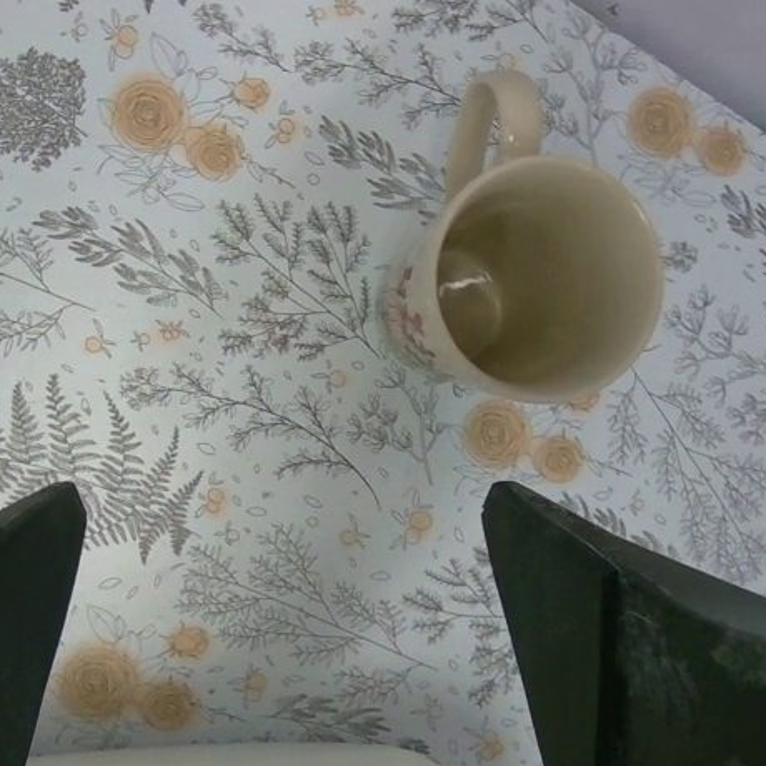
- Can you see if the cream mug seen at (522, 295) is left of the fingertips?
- No.
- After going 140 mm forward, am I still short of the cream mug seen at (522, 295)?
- Yes.
